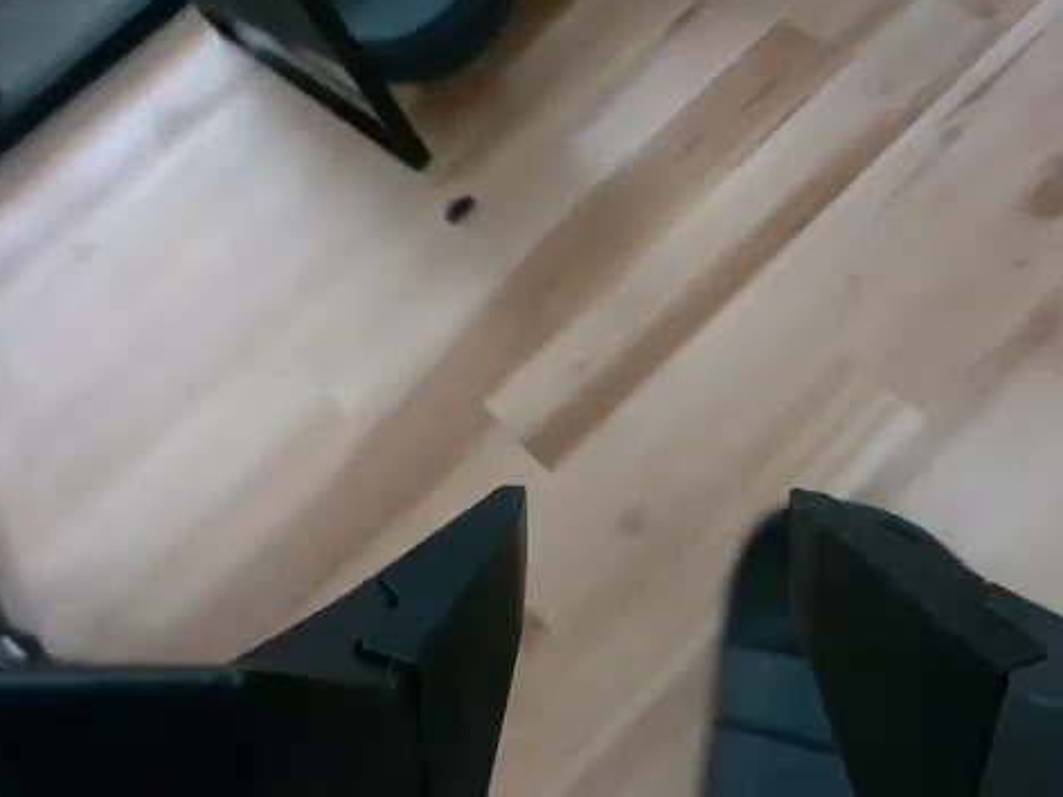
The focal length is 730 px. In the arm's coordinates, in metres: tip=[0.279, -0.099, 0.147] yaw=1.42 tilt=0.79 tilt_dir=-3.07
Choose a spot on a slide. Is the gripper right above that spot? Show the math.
Slide: at (764, 676)
Where the gripper would land: (733, 634)
Offset right in the picture ≈ 0.009 m
Offset up in the picture ≈ -0.014 m
Picture right, in the arm's axes = (cos(yaw), sin(yaw)) = (cos(1.42), sin(1.42)) = (0.150, 0.989)
Picture up, in the arm's axes = (-sin(yaw), cos(yaw)) = (-0.989, 0.150)
Move = offset right × picture right + offset up × picture up = 0.009 × (0.150, 0.989) + (-0.014) × (-0.989, 0.150) = (0.015, 0.007) m
Goal = tip + move = (0.279, -0.099) + (0.015, 0.007) = (0.294, -0.092) m
Length of the move = √(0.015² + 0.007²) = 0.017 m
Lined up (within 0.02 m)? 0.017 < 0.02, so yes
